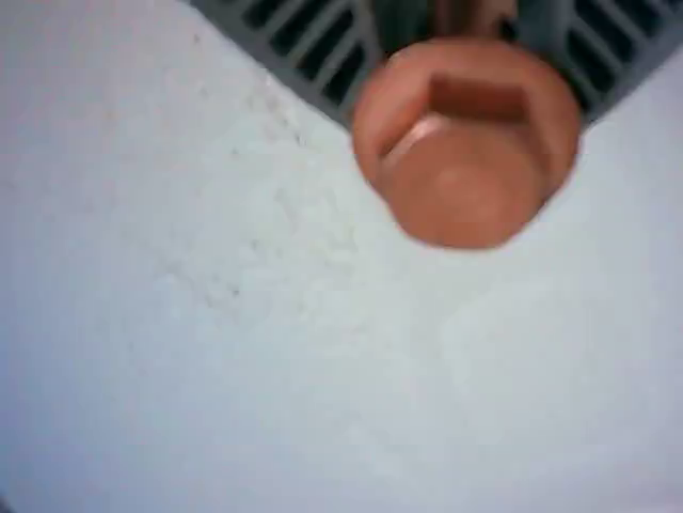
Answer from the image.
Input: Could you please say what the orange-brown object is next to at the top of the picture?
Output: The grey slotted gripper fingers
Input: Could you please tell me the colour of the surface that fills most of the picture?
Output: White, slightly bluish
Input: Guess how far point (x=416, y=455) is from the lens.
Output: Depth: 23.9 cm.
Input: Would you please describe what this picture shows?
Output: An orange-brown rounded object with a hexagonal recess is between two dark grey slotted gripper fingers, above a pale surface with a few small dark specks.
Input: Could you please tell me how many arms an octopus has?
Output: An octopus has eight arms.
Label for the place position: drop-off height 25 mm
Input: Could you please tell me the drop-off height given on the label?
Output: 25 mm
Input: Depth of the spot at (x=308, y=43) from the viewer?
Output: That's 7.7 cm.
